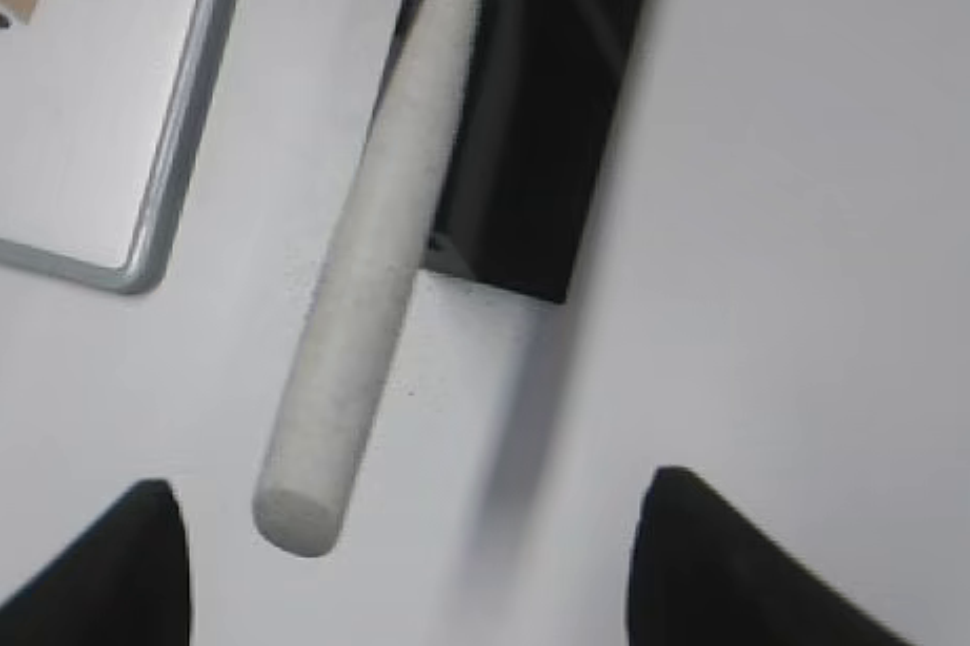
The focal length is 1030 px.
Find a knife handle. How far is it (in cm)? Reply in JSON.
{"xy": [367, 325], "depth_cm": 20.0}
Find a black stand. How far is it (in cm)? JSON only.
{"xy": [556, 85], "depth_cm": 33.9}
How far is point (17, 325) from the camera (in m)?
0.362
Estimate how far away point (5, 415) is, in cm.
36.1
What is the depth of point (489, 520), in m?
0.341
